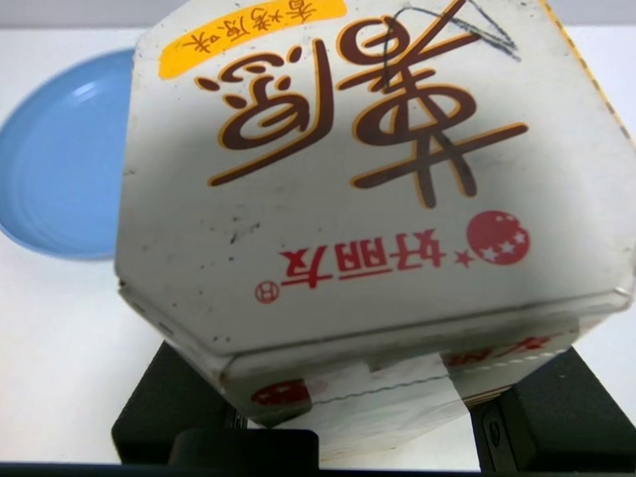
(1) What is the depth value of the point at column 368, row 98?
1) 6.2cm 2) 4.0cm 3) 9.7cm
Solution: 1
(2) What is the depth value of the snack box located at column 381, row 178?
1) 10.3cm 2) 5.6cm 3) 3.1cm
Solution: 2
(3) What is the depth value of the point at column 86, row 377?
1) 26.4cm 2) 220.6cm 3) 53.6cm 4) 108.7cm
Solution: 1
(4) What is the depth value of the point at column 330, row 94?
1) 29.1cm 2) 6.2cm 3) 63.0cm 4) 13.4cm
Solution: 2
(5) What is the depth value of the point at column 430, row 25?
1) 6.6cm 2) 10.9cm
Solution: 1
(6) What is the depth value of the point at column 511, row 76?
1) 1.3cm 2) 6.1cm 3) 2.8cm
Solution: 2
